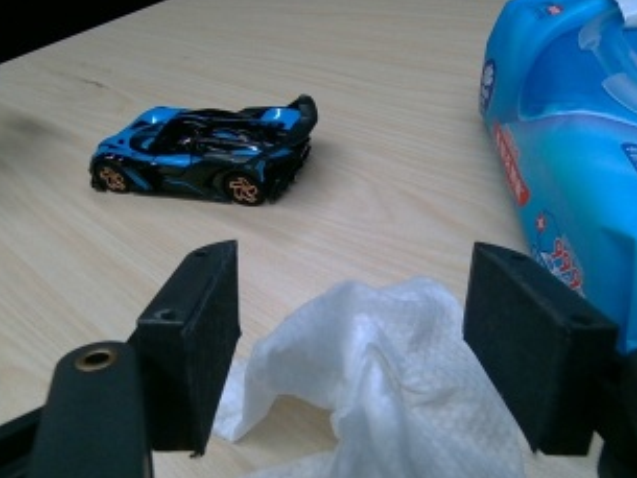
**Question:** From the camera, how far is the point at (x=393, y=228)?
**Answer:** About 22.3 cm.

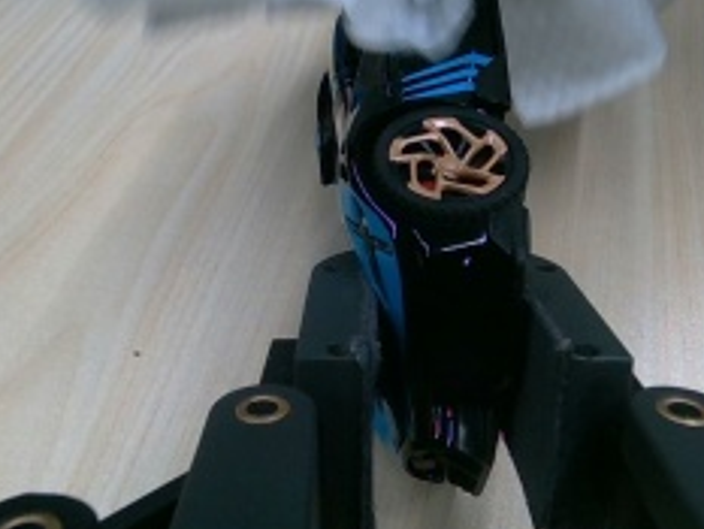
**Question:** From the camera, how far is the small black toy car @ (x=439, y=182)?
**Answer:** About 7.8 cm.

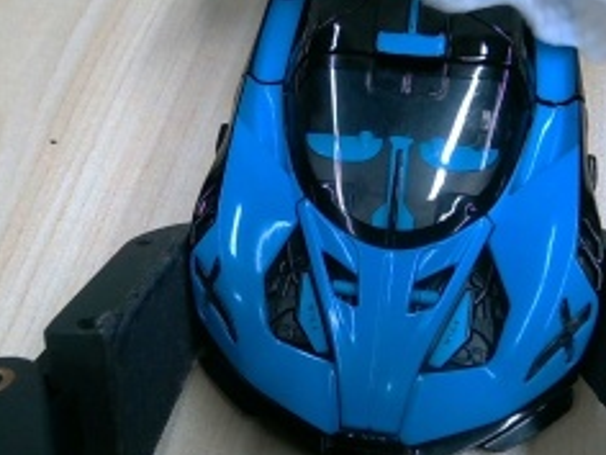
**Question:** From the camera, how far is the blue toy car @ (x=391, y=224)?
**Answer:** About 8.0 cm.

